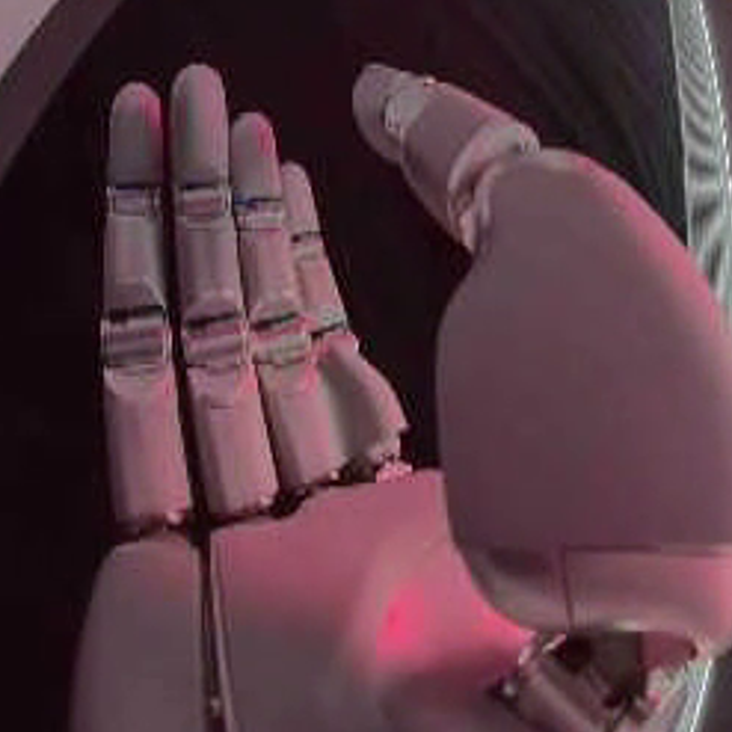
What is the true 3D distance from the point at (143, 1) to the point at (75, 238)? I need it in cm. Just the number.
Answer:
16.6
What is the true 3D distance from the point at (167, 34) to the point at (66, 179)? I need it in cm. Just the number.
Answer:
12.5
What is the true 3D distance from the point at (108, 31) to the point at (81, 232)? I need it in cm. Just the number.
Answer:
13.1
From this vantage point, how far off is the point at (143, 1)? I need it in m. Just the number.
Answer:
0.240
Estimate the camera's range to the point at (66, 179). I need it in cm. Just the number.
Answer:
22.8
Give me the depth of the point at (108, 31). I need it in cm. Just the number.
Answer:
22.9
